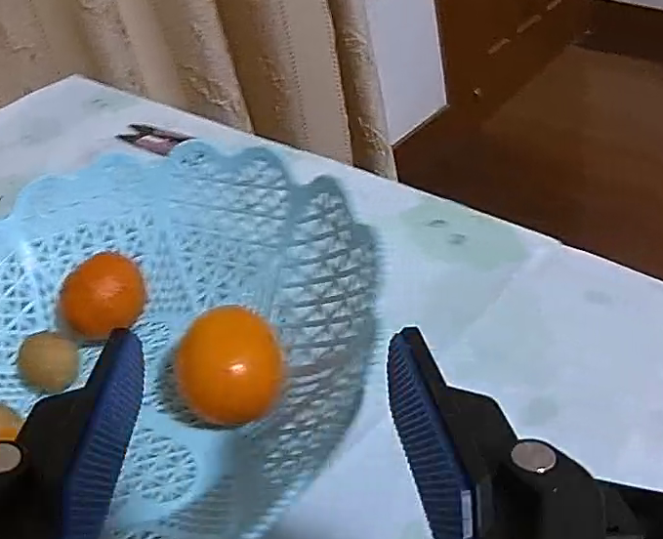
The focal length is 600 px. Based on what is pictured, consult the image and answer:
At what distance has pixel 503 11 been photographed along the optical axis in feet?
5.391

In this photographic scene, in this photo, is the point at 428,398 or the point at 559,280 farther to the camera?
the point at 559,280

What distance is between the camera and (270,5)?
33.56 inches

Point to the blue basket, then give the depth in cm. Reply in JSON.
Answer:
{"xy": [267, 196], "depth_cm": 24.8}

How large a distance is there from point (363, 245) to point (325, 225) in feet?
0.101

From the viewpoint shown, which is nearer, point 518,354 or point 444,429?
point 444,429

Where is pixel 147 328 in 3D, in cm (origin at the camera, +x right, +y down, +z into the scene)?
(-8.0, 2.7, 25.4)

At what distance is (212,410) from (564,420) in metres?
0.118

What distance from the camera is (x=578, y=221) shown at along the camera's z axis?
1.409m

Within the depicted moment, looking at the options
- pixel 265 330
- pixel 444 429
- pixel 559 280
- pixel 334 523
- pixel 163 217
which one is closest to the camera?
pixel 444 429

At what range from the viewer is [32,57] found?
0.730 m

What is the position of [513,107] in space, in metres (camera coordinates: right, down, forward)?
(0.599, -0.507, 1.840)

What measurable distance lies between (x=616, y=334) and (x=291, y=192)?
0.461 ft

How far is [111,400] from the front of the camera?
0.321ft

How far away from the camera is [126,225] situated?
0.892 feet

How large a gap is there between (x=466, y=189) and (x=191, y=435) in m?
1.453

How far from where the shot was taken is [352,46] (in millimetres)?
975

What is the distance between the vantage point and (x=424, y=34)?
1.400 meters
